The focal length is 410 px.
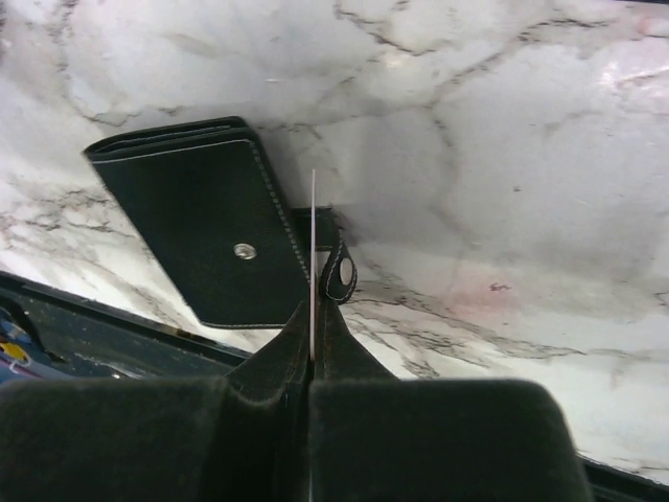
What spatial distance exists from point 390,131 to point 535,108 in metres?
0.04

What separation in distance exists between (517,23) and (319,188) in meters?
0.08

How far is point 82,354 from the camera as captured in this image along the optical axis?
36.7cm

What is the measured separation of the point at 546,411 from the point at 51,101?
214mm

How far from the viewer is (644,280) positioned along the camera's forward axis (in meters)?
0.14

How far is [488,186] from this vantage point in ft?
0.44

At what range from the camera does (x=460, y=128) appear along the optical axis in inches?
4.87

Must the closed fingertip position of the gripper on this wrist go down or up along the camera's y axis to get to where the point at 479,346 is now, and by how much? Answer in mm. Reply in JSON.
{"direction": "down", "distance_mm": 23}

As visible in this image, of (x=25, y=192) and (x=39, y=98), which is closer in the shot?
(x=39, y=98)

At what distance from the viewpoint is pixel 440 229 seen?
0.15 m

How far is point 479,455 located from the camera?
3.0 cm

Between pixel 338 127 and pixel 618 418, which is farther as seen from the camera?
pixel 618 418

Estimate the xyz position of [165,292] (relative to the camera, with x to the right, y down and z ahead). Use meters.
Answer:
(-0.104, 0.024, 0.248)

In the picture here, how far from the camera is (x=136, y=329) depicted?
311mm

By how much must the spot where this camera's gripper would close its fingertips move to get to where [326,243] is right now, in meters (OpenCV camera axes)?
(0.002, -0.024, 0.014)

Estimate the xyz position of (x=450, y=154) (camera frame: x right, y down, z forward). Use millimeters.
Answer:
(36, -31, 130)

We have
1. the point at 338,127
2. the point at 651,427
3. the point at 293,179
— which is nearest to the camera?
the point at 338,127

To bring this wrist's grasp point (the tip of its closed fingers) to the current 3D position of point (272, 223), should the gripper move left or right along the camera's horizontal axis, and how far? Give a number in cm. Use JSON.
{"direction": "left", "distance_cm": 1.9}

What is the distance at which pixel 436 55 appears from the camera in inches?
4.44

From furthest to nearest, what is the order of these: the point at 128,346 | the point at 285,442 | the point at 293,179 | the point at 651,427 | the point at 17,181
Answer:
1. the point at 128,346
2. the point at 17,181
3. the point at 651,427
4. the point at 293,179
5. the point at 285,442

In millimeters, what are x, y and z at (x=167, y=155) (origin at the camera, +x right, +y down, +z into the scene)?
(-62, -36, 149)

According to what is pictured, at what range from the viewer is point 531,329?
0.17 m

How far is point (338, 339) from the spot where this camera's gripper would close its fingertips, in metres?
0.05

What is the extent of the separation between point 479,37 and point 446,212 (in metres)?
0.06

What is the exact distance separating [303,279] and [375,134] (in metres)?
0.07

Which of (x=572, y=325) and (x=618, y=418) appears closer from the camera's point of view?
(x=572, y=325)

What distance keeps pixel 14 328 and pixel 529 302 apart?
418 mm
